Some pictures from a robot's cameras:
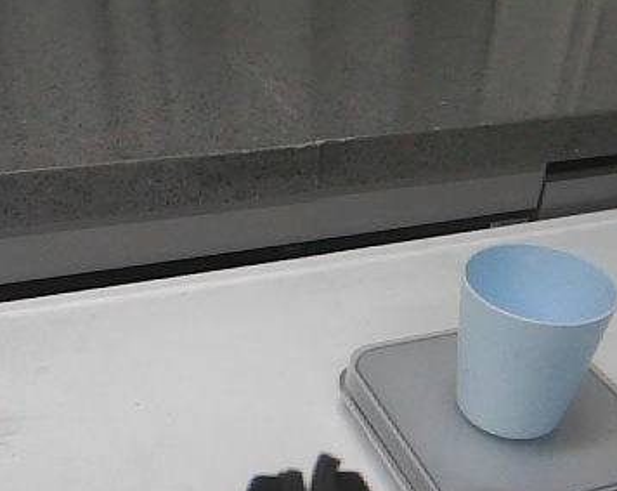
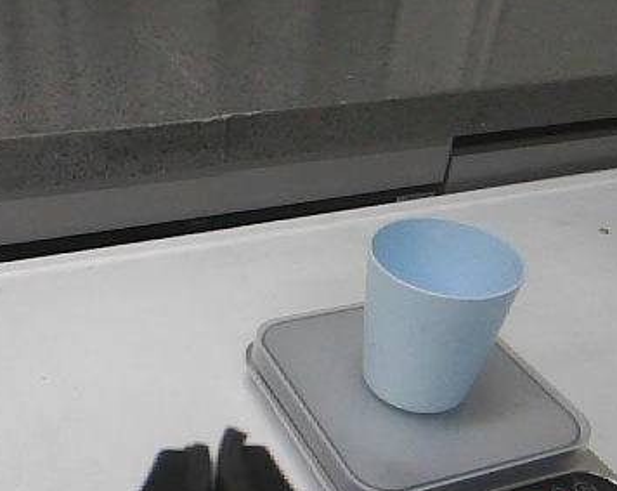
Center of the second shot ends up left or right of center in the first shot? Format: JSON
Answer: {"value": "right"}
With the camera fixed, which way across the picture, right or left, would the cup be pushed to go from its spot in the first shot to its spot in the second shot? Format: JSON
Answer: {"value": "left"}
